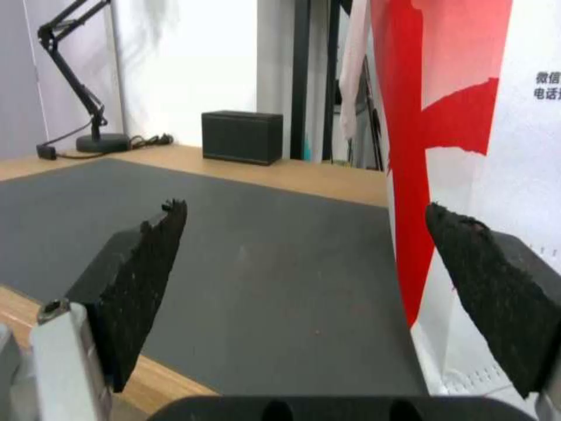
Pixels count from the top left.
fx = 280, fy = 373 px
farther item, the surface at 130,323 vs the black box seen at 242,137: the black box seen at 242,137
depth offset the surface at 290,280 relative to the surface at 519,136: 6.7 inches
the surface at 217,103 range from camera: 35.6 inches
the surface at 18,176 depth (from camera): 24.2 inches
Euclidean the surface at 519,136–the surface at 542,274: 4.2 inches
sensor-to-surface at 542,274 distance: 3.1 inches
the surface at 75,313 distance from lens: 2.7 inches
